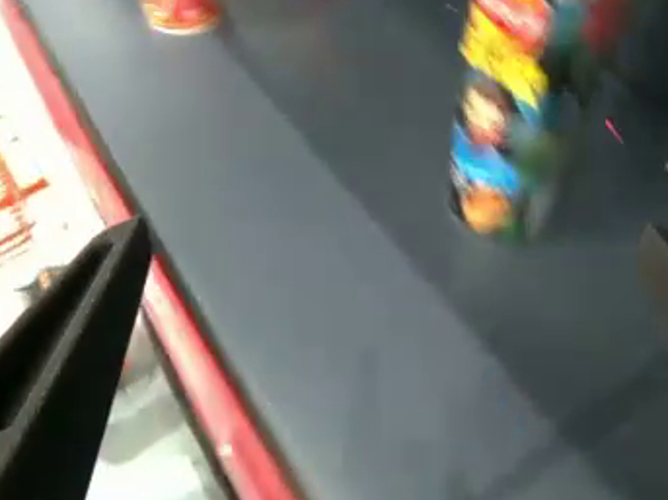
- Estimate, in the real 3D scene, the distance from the green can at [522, 86] to the spot at [295, 467]. I need it in millimeters. A rough figure will do. Just the number.
= 223
- What's the z-distance of the green can at [522, 86] from the camera (millimeters)? A rough figure will do. Just the number.
= 306
- For the log: distance between the spot at [534, 160] and the spot at [244, 471] (millimeters)? A rough figure will do. Just the number.
= 235
- Where along the depth axis is the spot at [495, 290], counting from the camera (millimeters)? A rough figure will do. Just the number.
= 382
- Tell which is farther away: the spot at [295, 467] or the spot at [400, 310].
= spot at [400, 310]
- Determine the distance from the spot at [250, 285] to the spot at [349, 185]. I need it in millimeters. A rough figure will do. Just the number.
= 101
